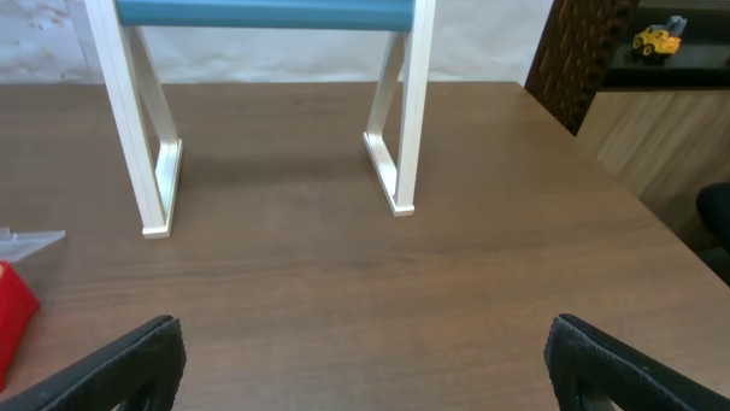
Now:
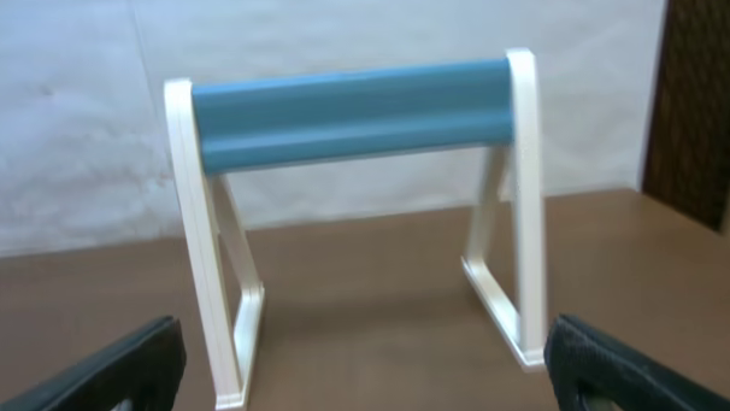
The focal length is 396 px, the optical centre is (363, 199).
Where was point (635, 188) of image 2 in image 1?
[521, 83]
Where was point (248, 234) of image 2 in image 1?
[164, 88]
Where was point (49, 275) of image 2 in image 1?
out of view
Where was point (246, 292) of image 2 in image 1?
[164, 142]
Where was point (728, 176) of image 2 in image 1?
[594, 82]
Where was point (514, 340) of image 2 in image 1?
[391, 194]
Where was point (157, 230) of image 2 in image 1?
[58, 74]
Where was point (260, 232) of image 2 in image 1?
[176, 86]
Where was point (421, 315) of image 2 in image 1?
[322, 172]
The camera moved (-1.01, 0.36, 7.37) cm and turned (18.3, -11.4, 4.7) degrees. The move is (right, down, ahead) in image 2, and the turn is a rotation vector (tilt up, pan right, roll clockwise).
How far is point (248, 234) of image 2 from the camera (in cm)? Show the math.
Same point in image 1: (164, 88)
Lens distortion: small
With the camera's turn undone = (164, 88) rotated by (-18.3, 11.4, -4.7) degrees = (257, 233)
Shift in x = 257 - 248 = 9 px, too small to triangulate
Depth ≈ 65.7 cm
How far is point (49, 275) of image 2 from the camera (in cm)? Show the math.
Same point in image 1: out of view, so can't triangulate
Depth ≈ 58.7 cm
